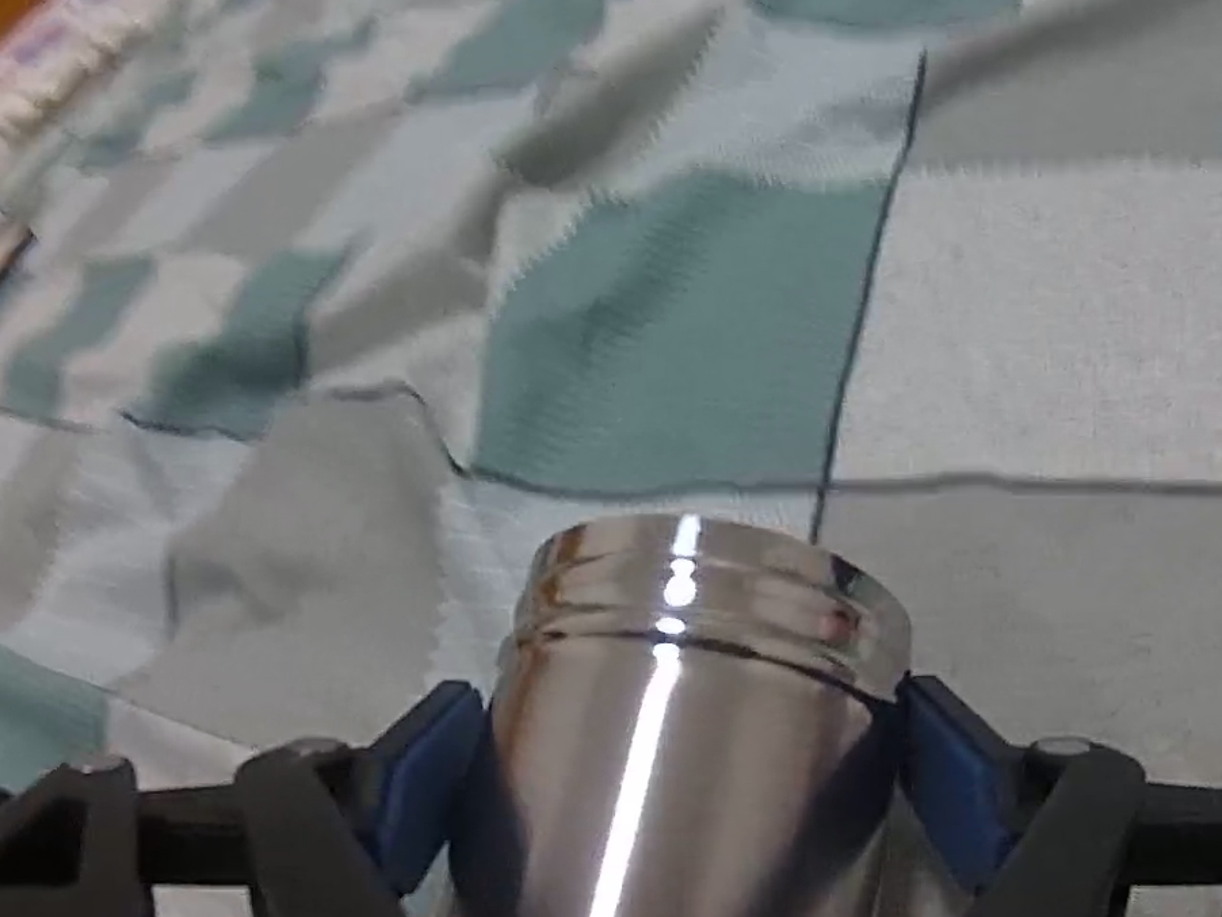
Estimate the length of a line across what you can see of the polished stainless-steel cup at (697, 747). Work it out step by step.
True span ≈ 5.0 cm
Edges: (492, 738), (899, 757)
Apparent span = √((899 − 492)² + (757 − 738)²) = 407 px
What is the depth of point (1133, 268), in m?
0.217
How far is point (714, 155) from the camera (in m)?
0.297
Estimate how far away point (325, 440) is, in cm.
26.5
